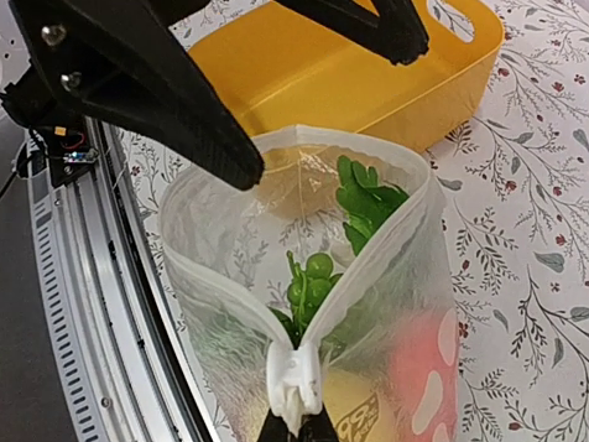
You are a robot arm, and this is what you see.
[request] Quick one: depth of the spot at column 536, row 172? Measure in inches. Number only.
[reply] 15.6
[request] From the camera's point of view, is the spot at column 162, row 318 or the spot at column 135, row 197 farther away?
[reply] spot at column 135, row 197
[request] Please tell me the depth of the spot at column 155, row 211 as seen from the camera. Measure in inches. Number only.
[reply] 18.6
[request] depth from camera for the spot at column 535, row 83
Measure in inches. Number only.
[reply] 17.5
